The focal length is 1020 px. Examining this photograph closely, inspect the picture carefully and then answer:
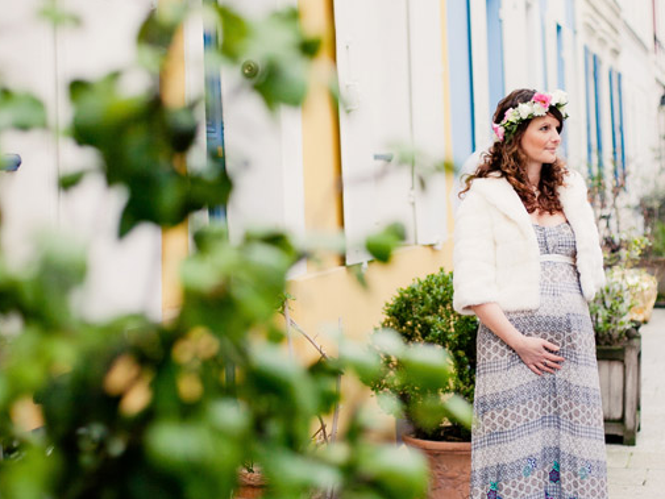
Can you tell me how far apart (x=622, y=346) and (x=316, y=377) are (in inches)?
219

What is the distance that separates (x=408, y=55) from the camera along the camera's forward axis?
22.7ft

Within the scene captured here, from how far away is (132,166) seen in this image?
0.89 meters

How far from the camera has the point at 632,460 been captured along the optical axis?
19.5 feet

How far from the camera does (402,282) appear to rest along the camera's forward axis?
6530mm

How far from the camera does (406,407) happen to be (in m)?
1.30

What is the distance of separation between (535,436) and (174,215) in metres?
3.31

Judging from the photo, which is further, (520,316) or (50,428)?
(520,316)

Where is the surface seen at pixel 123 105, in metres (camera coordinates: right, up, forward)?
(-0.18, 0.12, 0.88)

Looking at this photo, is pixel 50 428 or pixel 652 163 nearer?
pixel 50 428

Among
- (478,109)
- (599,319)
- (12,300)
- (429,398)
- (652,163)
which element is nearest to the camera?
(12,300)

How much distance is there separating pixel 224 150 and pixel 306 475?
15.1 inches

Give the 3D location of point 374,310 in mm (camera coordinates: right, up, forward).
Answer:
(252, -361, 6098)

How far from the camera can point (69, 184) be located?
0.97 metres

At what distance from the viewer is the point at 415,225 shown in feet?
22.8

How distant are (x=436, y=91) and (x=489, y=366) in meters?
3.68

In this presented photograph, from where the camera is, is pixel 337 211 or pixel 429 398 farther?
pixel 337 211

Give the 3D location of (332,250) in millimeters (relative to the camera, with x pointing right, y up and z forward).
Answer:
(0, -1, 1048)

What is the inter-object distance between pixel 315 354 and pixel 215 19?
13.5ft

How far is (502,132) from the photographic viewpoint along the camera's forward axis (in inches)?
165

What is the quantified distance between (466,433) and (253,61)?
431cm

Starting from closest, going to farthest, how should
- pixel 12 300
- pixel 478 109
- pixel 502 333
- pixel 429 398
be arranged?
1. pixel 12 300
2. pixel 429 398
3. pixel 502 333
4. pixel 478 109

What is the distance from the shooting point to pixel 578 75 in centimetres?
1435
